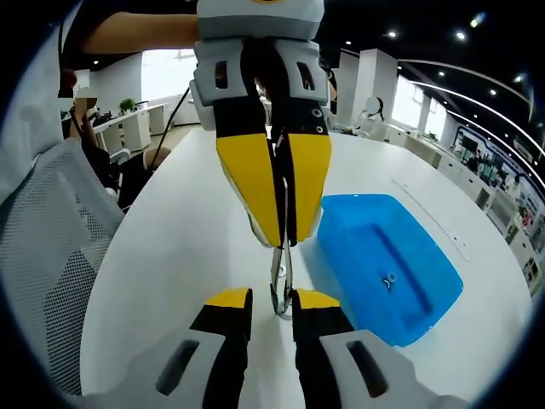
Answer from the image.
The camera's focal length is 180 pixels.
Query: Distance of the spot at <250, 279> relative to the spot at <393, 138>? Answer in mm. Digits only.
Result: 3515
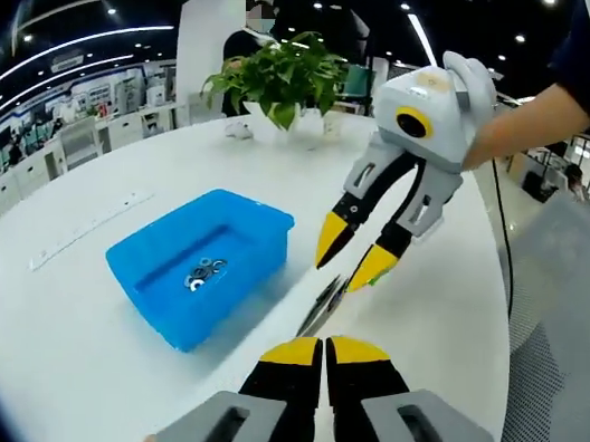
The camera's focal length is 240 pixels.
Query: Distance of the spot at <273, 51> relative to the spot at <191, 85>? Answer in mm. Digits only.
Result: 2841
